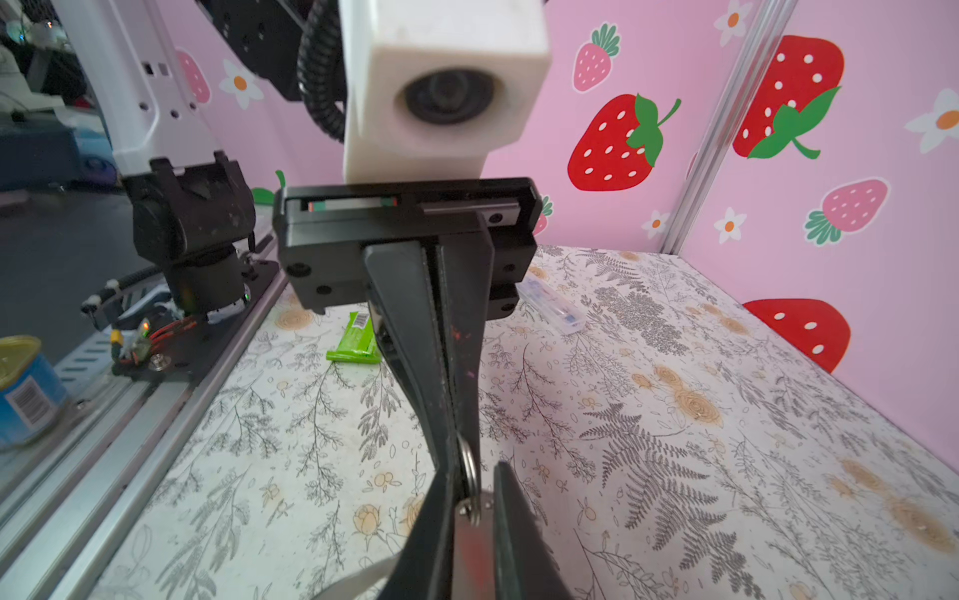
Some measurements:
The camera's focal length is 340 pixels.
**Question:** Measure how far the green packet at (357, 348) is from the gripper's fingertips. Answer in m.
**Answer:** 0.275 m

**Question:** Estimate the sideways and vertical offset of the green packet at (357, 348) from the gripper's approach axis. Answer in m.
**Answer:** left by 0.115 m / down by 0.115 m

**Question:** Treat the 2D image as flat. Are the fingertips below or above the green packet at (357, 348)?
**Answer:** below

